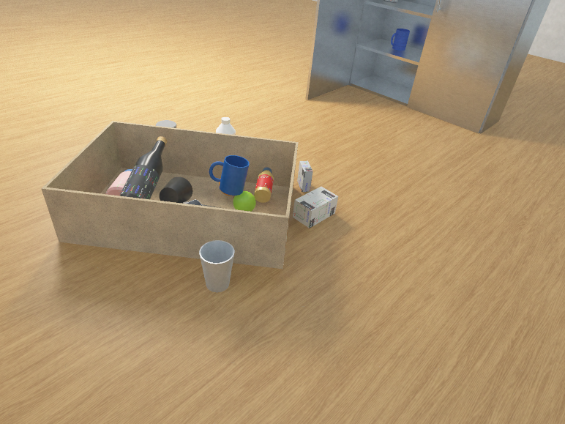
how far apart the bottle near (146, 173) and the surface at (93, 151)
Give it in m.

0.20 m.

Tell me the distance between the camera and the box near (315, 206). Give it in m.

1.18 m.

How far does the camera sit from the bottle near (146, 173) (m)?

1.12 m.

